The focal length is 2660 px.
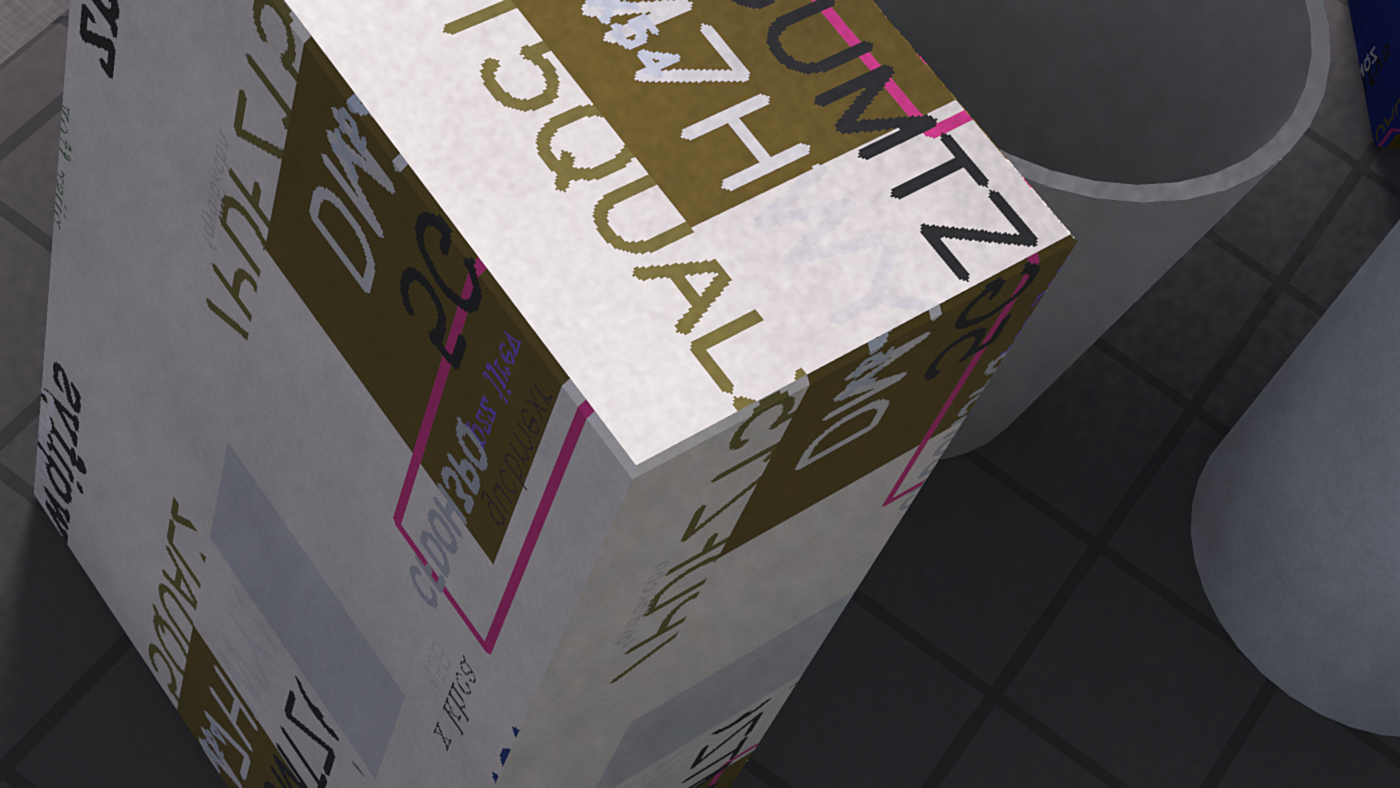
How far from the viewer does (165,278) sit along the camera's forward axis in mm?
324

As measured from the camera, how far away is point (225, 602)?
0.36 meters

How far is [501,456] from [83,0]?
0.271ft

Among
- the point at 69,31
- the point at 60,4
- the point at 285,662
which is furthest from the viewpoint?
the point at 60,4

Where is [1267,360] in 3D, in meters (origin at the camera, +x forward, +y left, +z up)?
(0.484, -0.103, 0.006)

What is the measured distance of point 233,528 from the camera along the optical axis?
34.2 cm

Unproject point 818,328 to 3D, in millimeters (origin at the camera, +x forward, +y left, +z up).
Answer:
(261, -12, 6)

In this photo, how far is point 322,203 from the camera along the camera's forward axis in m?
0.28

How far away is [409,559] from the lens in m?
0.30

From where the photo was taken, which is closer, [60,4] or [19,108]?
[19,108]

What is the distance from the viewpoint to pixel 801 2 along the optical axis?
28.3cm

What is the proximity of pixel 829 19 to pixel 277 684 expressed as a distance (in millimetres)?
127

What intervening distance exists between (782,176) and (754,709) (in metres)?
0.11

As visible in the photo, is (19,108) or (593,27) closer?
(593,27)

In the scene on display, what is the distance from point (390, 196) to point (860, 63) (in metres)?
0.05

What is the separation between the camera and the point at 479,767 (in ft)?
1.01

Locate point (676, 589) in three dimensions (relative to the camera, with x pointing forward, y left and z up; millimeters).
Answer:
(288, 3, -21)

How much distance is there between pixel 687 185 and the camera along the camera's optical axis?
10.50 inches

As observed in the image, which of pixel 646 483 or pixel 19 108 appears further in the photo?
pixel 19 108

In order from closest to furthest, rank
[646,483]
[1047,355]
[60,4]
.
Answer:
[646,483] < [1047,355] < [60,4]

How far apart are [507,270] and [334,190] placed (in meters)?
0.03

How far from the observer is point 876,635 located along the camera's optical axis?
0.43 metres

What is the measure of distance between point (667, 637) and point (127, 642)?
0.422 feet
